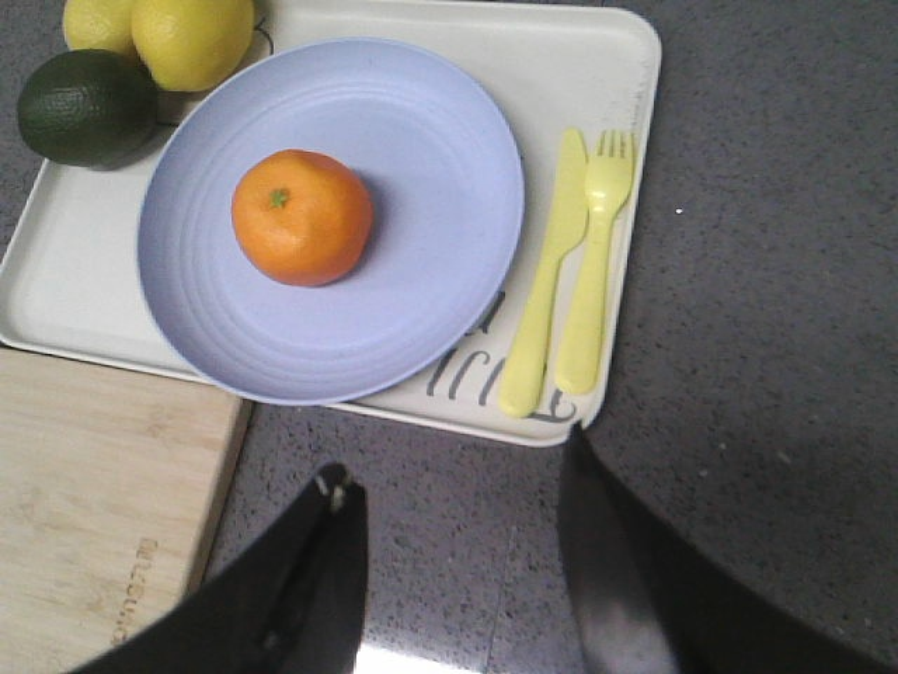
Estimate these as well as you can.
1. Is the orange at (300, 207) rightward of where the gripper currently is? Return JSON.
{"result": false}
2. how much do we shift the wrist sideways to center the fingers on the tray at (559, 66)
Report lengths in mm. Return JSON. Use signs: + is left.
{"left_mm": -64}
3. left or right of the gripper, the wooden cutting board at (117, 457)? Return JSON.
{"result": "left"}
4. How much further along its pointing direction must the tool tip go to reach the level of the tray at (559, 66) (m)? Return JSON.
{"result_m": 0.350}
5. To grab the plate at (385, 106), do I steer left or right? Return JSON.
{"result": "left"}
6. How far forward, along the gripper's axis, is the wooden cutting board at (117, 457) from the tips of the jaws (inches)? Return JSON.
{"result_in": 9.2}
